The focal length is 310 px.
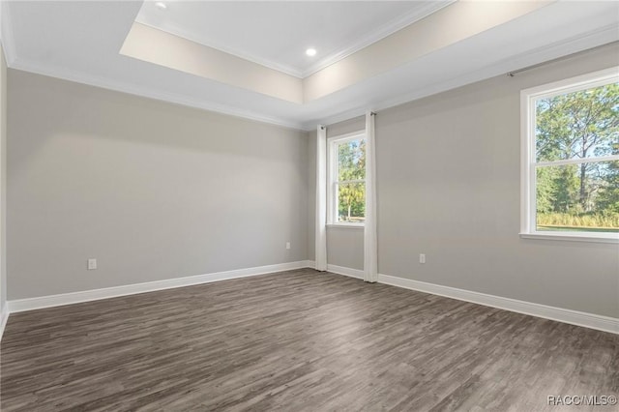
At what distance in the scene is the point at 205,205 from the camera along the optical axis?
4.80m

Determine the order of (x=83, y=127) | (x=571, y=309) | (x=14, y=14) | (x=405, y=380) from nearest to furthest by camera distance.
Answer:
(x=405, y=380)
(x=14, y=14)
(x=571, y=309)
(x=83, y=127)

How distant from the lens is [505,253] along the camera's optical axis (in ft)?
11.6

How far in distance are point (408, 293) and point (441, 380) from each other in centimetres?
219

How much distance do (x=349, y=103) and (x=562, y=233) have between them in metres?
3.23

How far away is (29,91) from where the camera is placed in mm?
3492

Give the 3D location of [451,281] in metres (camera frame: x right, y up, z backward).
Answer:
(1.85, -0.99, -4.01)

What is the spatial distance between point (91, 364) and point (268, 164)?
12.9ft

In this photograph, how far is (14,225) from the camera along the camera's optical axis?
11.2 ft

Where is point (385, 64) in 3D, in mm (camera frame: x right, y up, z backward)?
(913, 1703, -3695)

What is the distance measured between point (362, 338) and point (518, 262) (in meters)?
2.07

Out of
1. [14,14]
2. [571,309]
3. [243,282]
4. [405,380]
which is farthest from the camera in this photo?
[243,282]

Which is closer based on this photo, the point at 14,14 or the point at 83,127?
the point at 14,14

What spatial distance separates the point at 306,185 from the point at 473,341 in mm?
4118

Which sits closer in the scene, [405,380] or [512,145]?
[405,380]

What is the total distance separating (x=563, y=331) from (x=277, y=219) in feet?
13.8

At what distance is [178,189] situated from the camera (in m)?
4.54

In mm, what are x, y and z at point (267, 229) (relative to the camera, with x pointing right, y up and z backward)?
(-760, -428, -5551)

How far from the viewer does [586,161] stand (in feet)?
10.2

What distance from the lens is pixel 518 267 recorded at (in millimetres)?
3436

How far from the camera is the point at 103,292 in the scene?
389 centimetres

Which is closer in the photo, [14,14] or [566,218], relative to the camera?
[14,14]

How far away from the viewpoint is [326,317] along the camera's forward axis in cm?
328
